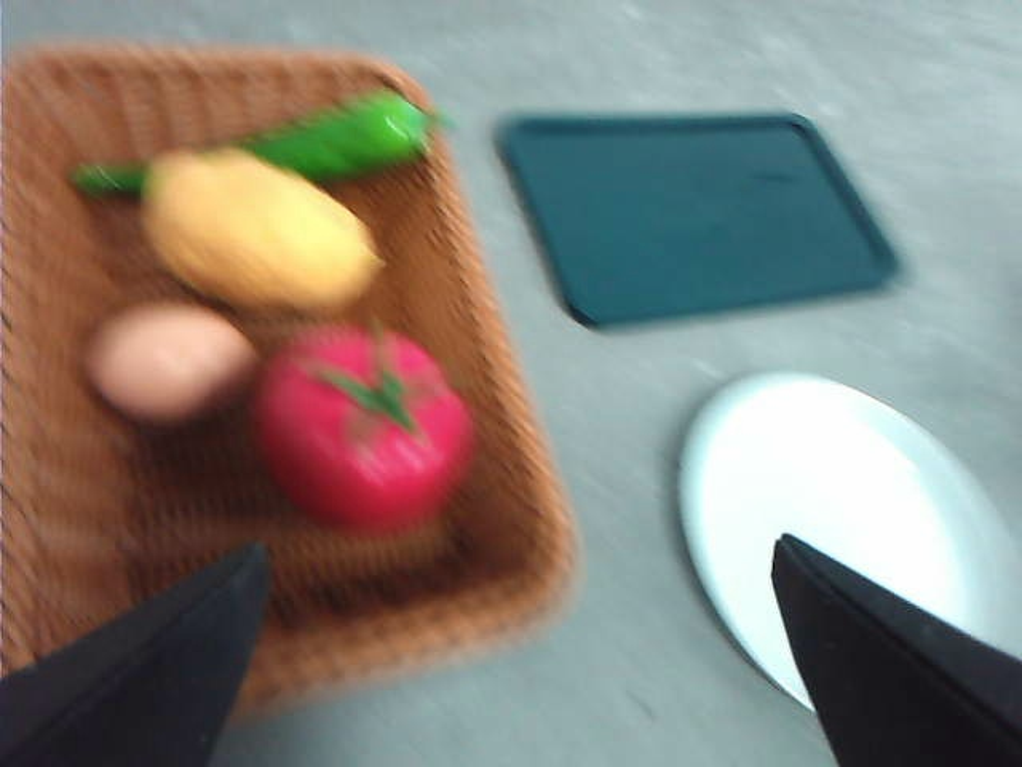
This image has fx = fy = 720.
the tomato located at <364, 425> grasp width (inches):
3.2
depth order the pale pink fruit located at <165, 361> vs the green pepper located at <328, 143> - farther:
green pepper
the tomato located at <364, 425> z distance from camera (inches):
10.6
